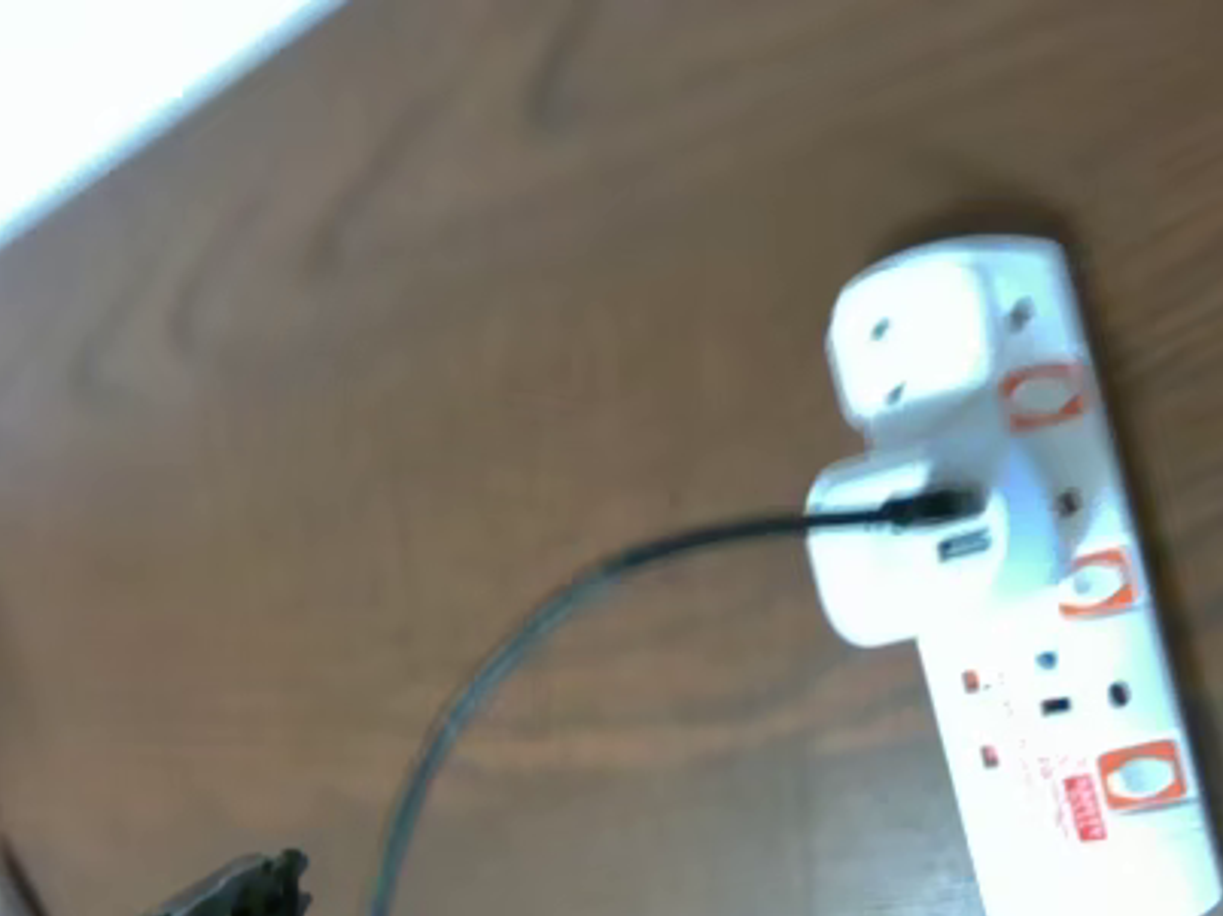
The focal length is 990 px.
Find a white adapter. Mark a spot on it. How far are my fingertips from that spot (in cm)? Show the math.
Where the fingertips would meet: at (755, 905), depth: about 9.5 cm
White adapter: at (1014, 588), depth: about 25.6 cm
Forward = object depth - fingertip depth = 25.6 - 9.5 = 16.1 cm
Right of the fingertips: about 6.7 cm
Down from the fingertips: about -2.3 cm
Straight-line distance = sqrt(forward^2 + right^2 + down^2) = sqrt(16.1^2 + 6.7^2 + (-2.3)^2) = 17.6 cm
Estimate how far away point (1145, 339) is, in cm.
28.7
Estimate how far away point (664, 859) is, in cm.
37.4
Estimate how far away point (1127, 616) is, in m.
0.274
